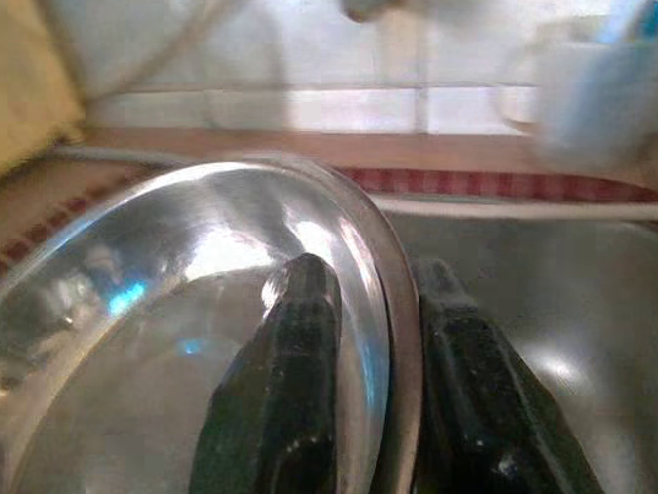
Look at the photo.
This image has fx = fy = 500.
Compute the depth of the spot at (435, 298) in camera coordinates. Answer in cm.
About 8.2 cm from the camera.

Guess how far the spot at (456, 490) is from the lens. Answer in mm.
61 mm.

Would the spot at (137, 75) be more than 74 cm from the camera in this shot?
nope

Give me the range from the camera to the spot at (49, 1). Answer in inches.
About 16.6 in from the camera.

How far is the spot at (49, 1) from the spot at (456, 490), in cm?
Approximately 50.2 cm.

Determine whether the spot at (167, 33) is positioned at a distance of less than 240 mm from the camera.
nope

